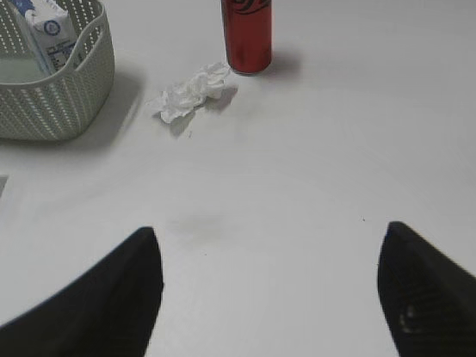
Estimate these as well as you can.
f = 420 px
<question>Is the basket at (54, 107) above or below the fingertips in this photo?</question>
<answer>Above.</answer>
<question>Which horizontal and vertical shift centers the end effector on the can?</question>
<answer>21 millimeters to the left; 53 millimeters up.</answer>
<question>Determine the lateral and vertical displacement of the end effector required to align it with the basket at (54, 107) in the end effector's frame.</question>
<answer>195 millimeters to the left; 35 millimeters down.</answer>
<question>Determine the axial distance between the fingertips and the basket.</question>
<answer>285 millimeters.</answer>
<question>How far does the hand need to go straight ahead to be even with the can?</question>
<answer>367 millimeters.</answer>
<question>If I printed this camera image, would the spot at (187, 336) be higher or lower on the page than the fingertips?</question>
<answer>Lower.</answer>
